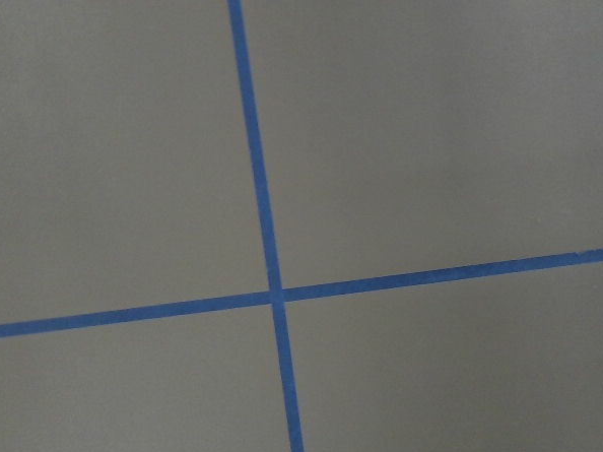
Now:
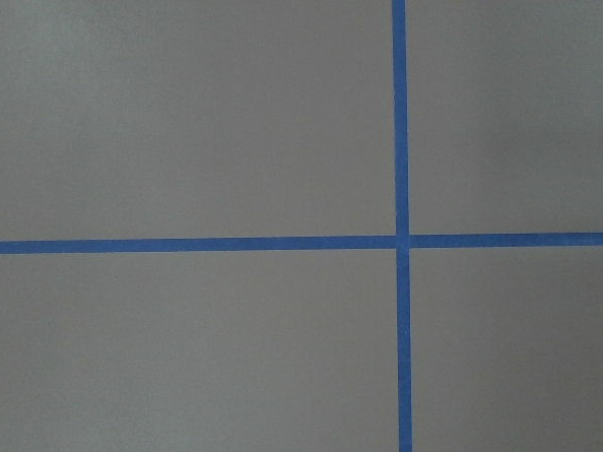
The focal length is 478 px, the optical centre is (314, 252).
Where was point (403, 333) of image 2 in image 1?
[288, 386]
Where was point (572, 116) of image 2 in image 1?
[424, 157]
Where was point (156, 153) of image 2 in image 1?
[18, 236]
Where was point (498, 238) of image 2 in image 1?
[369, 282]
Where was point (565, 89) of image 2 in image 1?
[415, 132]
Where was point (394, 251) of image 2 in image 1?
[270, 306]
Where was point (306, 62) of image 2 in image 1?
[160, 129]
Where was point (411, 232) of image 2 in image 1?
[283, 286]
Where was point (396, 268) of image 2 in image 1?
[273, 323]
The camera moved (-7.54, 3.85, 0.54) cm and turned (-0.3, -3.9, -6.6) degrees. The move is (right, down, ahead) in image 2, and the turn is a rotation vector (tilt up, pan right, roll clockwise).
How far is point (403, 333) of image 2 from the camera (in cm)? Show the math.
Same point in image 1: (288, 386)
Lens distortion: small
Corrected for the turn = (288, 386) rotated by (0.3, 3.9, 6.6) degrees = (305, 381)
Disparity in x = 305 - 403 = -98 px
Pixels from centre = 305 - 314 = -9 px
Depth = (focal length * move right - pixels from centre * move ahead) / disparity = (478 * (-7.54) - (-9) * 0.54) / (-98) = (-3604.12 - (-4.86)) / (-98) = -3599.26 / (-98) = 36.7 cm
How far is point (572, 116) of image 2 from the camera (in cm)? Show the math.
Same point in image 1: (424, 157)
Lens distortion: small
Corrected for the turn = (424, 157) rotated by (0.3, 3.9, 6.6) degrees = (470, 168)
Disparity in x = 470 - 572 = -102 px
Pixels from centre = 470 - 314 = 156 px
Depth = (focal length * move right - pixels from centre * move ahead) / disparity = (478 * (-7.54) - 156 * 0.54) / (-102) = (-3604.12 - 84.24) / (-102) = -3688.36 / (-102) = 36.2 cm
